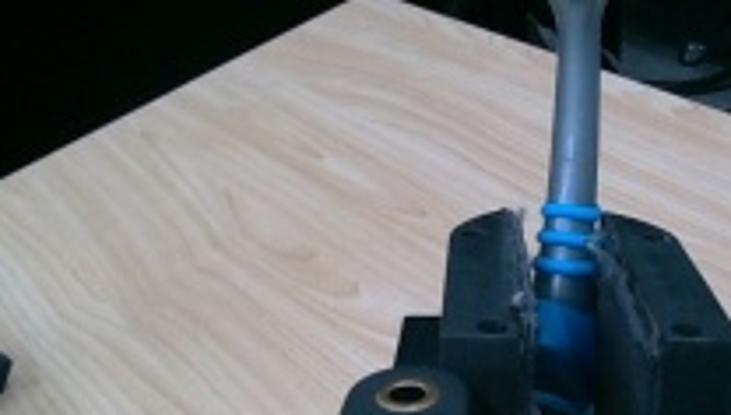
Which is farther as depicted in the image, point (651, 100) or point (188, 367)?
point (651, 100)

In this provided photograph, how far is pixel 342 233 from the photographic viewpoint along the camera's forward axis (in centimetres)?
43.5

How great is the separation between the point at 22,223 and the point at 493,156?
29.9 centimetres

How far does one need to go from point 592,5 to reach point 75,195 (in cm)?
48.5

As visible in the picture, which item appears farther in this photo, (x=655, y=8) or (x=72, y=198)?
(x=655, y=8)

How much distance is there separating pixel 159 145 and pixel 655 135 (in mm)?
332

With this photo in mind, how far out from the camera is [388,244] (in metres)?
0.42

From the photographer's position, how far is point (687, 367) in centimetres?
7.1

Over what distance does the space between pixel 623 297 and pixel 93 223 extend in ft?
1.51

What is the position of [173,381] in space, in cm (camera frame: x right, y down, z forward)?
(-8.9, 8.4, 38.0)

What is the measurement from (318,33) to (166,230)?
24.1 centimetres

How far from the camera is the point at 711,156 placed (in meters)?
0.41

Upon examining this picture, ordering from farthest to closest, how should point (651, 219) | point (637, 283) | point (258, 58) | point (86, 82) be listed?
point (86, 82) → point (258, 58) → point (651, 219) → point (637, 283)

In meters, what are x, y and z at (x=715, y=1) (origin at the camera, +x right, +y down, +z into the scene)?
(0.727, -0.431, 1.518)

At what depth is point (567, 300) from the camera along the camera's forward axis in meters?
0.09

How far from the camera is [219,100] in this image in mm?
593

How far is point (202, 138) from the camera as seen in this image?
21.79 inches

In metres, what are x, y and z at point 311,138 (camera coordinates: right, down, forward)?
(-0.033, -0.045, 0.521)

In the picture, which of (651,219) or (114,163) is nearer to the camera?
(651,219)

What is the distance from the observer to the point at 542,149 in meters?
0.45

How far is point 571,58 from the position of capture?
0.10 metres

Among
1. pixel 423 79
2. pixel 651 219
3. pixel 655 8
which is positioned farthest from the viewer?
pixel 655 8
